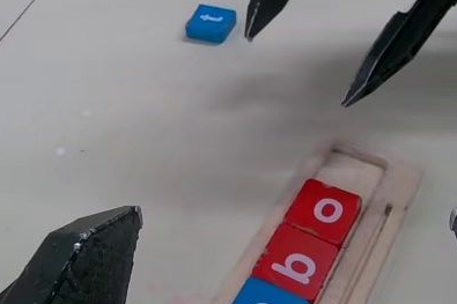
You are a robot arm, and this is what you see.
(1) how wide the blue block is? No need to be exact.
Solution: About 3 cm across.
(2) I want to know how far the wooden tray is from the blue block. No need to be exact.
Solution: Around 18 cm, point to point.
